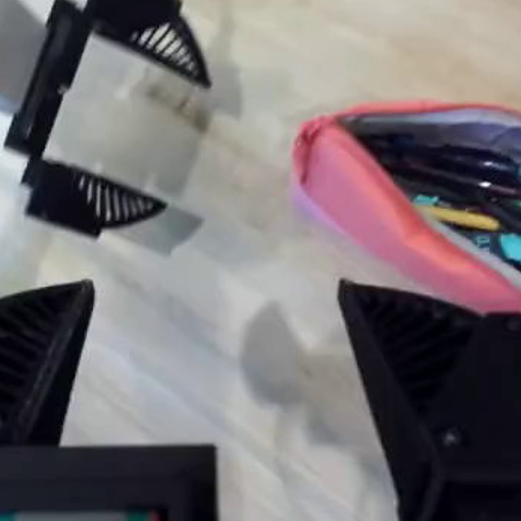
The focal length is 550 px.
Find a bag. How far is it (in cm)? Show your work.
Pixel: (449, 183)
Opposite edges: (412, 276), (489, 105)
Apparent size = √((489 − 412)² + (276 − 105)²) = 188 px
True size ≈ 12.9 cm
Depth = focal length × true size ÷ apparent size = 550 × 12.9 ÷ 188 = 37.7 cm
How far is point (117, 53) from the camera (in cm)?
53.9
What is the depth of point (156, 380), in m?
0.497
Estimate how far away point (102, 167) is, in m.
0.532
